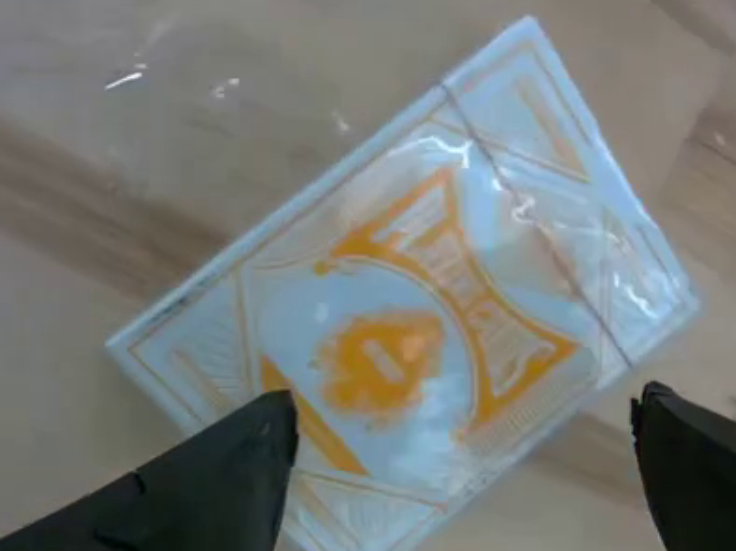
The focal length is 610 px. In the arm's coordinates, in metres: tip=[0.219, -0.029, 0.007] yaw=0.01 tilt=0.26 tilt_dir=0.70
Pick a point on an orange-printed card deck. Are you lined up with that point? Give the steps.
Orange-printed card deck: pixel (402, 344)
Spot straight below the gripper: (457, 404)
Error right in the image ≈ -0.011 m
Error up in the image ≈ 0.012 m
Image right, in the arm's axes = (cos(yaw), sin(yaw)) = (cos(0.01), sin(0.01)) = (1.000, 0.010)
Image up, in the arm's axes = (-sin(yaw), cos(yaw)) = (-0.010, 1.000)
Move = error right × image right + error up × image up = -0.011 × (1.000, 0.010) + 0.012 × (-0.010, 1.000) = (-0.011, 0.012) m
New position = tip + move = (0.219, -0.029) + (-0.011, 0.012) = (0.208, -0.017) m
Length of the move = √((-0.011)² + 0.012²) = 0.016 m
Lined up (within 0.02 m)? 0.016 < 0.02, so yes
